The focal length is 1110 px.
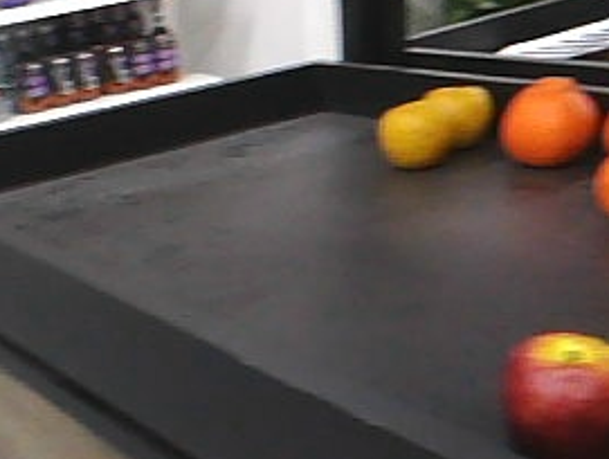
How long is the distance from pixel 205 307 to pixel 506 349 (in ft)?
0.85

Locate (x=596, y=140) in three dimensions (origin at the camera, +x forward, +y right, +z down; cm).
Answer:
(132.1, 32.5, -9.8)

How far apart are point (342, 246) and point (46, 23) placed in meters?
2.45

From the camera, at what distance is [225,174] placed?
1369 mm

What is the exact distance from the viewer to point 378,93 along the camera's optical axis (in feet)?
5.21

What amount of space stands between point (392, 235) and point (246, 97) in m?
0.56

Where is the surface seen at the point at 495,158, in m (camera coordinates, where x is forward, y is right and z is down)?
(1.346, 0.220, -0.081)

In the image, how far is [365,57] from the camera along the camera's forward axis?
166.7cm

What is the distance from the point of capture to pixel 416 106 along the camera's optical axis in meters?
1.33

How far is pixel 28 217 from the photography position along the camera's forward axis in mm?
1247

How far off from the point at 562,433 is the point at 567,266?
385 mm

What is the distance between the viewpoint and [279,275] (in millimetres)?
1014

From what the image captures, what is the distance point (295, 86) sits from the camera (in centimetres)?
165.5

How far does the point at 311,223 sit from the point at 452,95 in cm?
31.1

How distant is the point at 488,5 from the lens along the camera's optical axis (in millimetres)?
3089

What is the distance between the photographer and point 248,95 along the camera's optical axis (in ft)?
5.25

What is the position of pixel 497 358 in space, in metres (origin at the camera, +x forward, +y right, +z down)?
(0.820, 0.137, 0.094)
